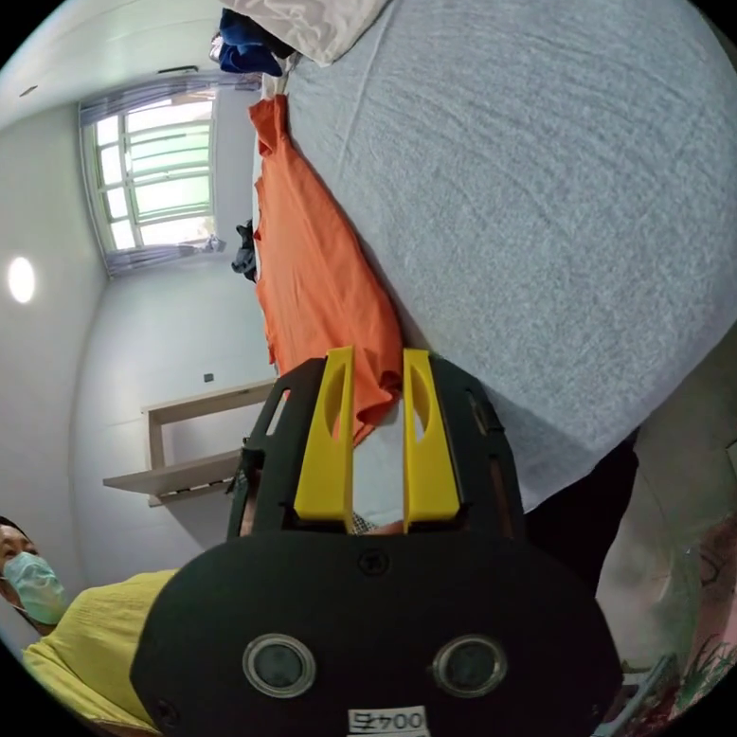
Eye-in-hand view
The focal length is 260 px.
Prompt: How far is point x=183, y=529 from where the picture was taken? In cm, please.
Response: 221 centimeters.

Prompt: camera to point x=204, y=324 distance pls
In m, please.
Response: Depth: 3.61 meters.

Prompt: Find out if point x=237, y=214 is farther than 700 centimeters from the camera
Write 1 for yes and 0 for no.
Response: 0

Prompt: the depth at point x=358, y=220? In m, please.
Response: Around 0.26 meters.

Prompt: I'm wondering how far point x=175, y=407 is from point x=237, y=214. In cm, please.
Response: The distance is about 335 centimeters.

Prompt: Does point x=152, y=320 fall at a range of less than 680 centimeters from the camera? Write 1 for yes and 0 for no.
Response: 1

